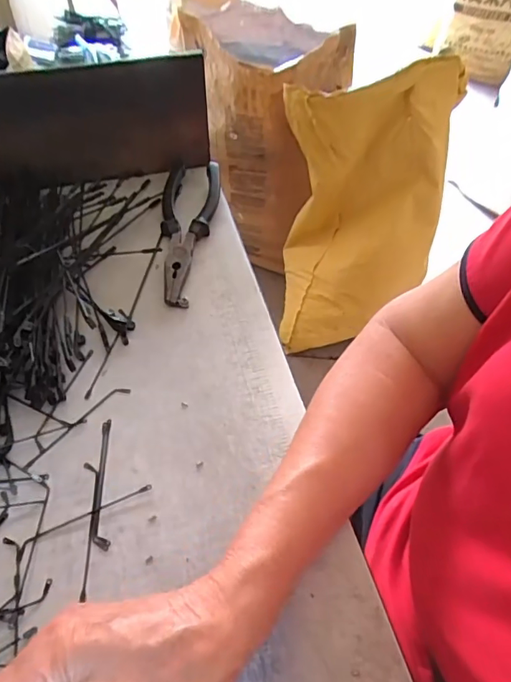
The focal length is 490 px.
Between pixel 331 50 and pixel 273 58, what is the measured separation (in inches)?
8.42

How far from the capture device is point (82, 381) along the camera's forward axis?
1.223ft

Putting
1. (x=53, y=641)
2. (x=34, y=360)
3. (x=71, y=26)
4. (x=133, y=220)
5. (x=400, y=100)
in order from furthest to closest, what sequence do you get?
(x=71, y=26), (x=400, y=100), (x=133, y=220), (x=34, y=360), (x=53, y=641)

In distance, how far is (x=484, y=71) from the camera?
2328mm

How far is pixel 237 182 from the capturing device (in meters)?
1.180

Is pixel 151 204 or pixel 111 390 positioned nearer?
pixel 111 390

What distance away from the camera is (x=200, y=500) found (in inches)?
12.63

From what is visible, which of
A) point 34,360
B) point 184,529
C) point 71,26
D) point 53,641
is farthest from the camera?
point 71,26

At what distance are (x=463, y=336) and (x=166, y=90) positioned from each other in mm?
367

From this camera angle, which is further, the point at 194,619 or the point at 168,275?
the point at 168,275

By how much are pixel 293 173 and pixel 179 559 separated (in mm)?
1053

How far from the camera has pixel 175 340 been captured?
1.305 ft

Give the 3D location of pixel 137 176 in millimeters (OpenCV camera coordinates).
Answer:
(-126, -175, 521)

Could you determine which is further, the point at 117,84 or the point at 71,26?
the point at 71,26

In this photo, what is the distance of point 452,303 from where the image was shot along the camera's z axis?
29.2cm

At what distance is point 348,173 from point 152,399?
78.4 centimetres

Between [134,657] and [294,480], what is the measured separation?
0.359 feet

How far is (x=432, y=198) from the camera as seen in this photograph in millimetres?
1006

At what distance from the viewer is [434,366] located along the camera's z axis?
31.0 cm

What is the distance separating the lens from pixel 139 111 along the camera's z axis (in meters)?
0.485

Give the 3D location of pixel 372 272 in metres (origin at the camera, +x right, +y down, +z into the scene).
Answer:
(0.264, -0.153, 1.098)

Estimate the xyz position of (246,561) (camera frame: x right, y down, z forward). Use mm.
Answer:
(-4, 104, 230)

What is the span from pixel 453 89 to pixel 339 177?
0.265m
